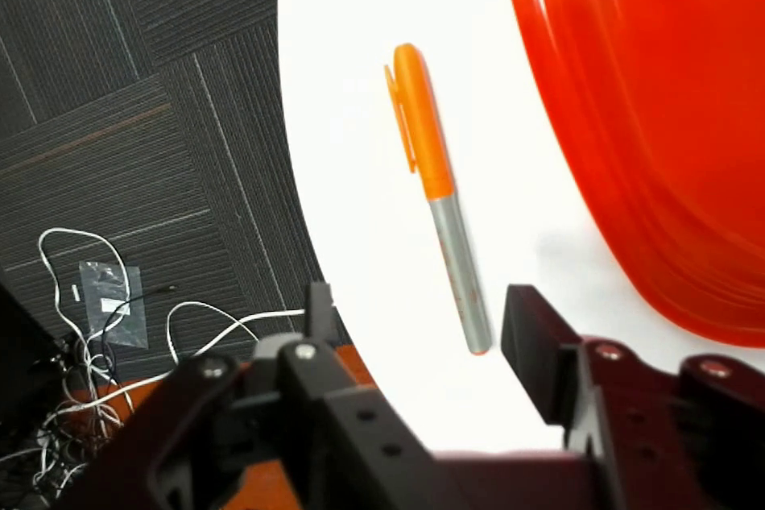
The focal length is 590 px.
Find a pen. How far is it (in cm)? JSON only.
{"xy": [440, 192], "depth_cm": 25.7}
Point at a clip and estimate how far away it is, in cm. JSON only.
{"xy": [401, 121], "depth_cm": 25.6}
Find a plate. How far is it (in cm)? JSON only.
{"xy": [740, 123], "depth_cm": 20.5}
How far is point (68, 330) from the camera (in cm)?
139.6
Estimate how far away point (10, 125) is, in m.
1.255
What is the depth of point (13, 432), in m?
1.448
